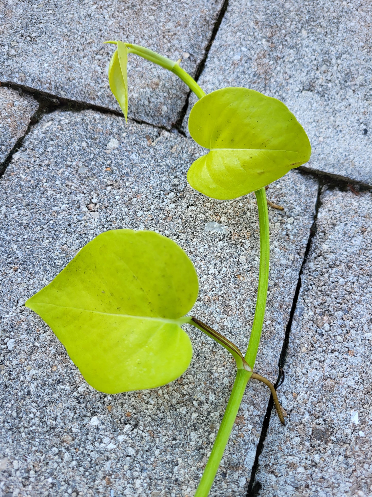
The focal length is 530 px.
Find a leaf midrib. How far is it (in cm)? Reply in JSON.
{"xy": [123, 315], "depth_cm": 26.0}
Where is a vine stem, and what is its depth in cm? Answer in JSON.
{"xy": [258, 312], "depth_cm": 28.9}
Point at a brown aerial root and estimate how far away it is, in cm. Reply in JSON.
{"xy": [273, 393], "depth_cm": 29.4}
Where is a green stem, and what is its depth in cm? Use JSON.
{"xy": [261, 277], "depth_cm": 29.5}
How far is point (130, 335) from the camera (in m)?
0.26
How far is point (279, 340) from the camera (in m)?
0.31
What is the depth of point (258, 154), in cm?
27.2
